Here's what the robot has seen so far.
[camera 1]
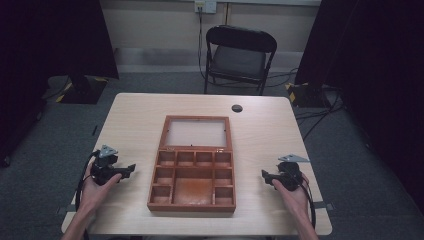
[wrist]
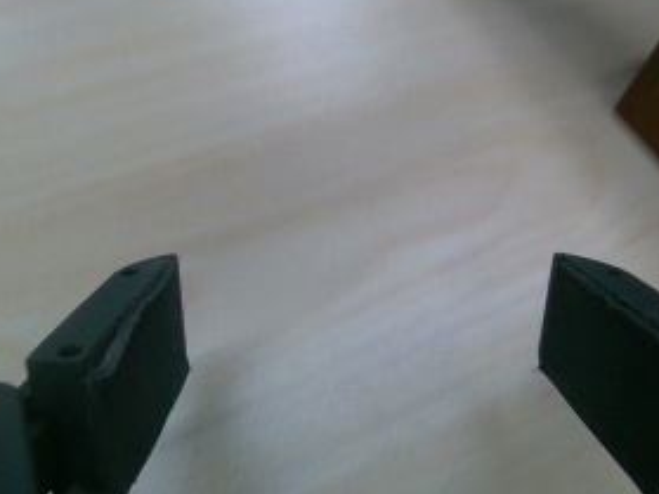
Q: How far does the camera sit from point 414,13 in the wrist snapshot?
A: 0.177 m
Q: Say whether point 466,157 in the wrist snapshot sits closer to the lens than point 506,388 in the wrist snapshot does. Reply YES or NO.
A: NO
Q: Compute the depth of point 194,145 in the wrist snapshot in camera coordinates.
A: 0.146 m
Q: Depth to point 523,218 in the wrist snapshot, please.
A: 0.138 m
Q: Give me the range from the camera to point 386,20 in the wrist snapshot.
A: 0.175 m
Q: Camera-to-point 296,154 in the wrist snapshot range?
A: 0.146 m
